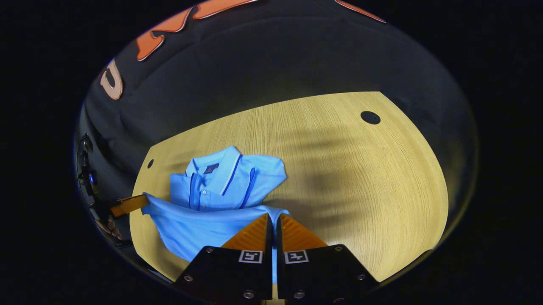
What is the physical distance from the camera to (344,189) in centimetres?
18.8

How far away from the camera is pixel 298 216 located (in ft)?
0.60

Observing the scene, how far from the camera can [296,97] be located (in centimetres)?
34.8

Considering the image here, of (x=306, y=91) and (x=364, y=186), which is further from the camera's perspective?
(x=306, y=91)

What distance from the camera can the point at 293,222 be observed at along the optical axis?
11.6 cm

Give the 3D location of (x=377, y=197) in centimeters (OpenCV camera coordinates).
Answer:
(16.9, 7.6, 16.0)

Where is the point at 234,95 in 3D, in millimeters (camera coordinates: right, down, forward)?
(-101, -185, 322)

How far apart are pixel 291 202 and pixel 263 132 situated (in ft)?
0.62

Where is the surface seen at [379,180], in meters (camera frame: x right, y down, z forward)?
(0.182, 0.048, 0.174)

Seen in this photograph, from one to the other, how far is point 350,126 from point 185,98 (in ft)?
1.43

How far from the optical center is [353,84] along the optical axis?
28.3cm

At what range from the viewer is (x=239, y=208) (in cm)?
21.5

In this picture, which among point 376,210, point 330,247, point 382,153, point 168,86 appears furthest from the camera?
point 168,86

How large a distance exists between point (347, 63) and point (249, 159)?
34.9 cm

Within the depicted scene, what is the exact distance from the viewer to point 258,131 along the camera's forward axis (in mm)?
320

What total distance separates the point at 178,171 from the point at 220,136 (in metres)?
0.17

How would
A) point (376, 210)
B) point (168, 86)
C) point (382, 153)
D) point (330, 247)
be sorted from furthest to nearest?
point (168, 86), point (382, 153), point (376, 210), point (330, 247)

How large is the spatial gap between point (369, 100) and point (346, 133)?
0.19 meters

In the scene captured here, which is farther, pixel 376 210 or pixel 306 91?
pixel 306 91

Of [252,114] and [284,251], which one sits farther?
[252,114]

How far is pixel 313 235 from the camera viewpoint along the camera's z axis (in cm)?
9.2

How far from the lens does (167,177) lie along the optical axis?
31.7cm

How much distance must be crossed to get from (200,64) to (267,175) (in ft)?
1.05
